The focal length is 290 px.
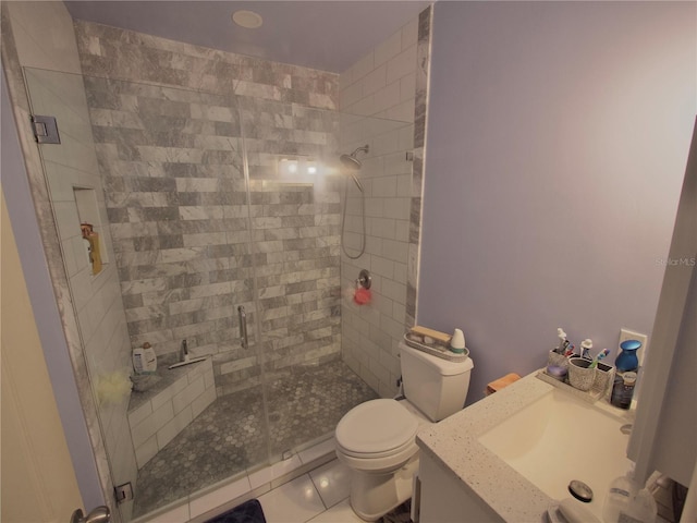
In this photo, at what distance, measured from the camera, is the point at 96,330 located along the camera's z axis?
1.37 metres

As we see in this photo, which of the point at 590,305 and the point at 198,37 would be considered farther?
the point at 198,37

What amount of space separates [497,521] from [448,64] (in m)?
1.87

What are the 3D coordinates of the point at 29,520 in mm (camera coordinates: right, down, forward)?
(-528, 428, 479)

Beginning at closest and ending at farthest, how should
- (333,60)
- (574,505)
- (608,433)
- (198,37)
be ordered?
(574,505), (608,433), (198,37), (333,60)

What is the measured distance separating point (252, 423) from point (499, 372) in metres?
1.69

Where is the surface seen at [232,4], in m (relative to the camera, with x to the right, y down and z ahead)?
(-0.62, -1.38, 1.56)

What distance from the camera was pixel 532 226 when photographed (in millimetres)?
1283

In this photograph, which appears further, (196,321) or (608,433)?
(196,321)

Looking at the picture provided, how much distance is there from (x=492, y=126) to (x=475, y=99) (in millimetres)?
182

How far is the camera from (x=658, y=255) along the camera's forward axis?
96cm

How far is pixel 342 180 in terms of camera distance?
2.39m

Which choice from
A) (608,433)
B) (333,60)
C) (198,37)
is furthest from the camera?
(333,60)

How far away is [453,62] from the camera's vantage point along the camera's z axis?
1511mm

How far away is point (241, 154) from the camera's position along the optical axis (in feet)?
6.97

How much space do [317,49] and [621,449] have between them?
257cm

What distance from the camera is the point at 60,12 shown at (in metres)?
1.46

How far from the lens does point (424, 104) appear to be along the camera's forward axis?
1689mm

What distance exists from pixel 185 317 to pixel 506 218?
2.21 m

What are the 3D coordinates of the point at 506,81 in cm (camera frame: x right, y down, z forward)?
(72, -81, 131)

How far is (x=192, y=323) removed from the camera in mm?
2186

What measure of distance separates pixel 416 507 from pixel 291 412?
1.21 meters

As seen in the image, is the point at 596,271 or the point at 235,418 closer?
the point at 596,271
